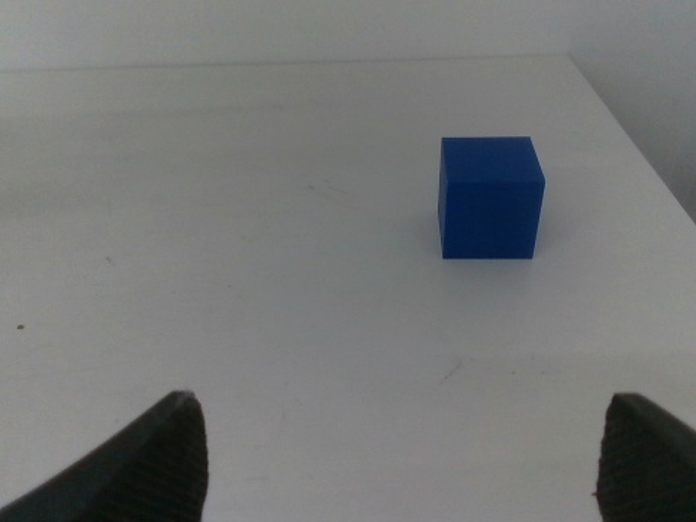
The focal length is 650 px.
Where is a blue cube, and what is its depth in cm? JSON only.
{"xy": [492, 180], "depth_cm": 34.2}
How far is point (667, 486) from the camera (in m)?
0.095
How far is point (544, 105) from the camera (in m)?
0.532
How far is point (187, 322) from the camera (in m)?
0.334
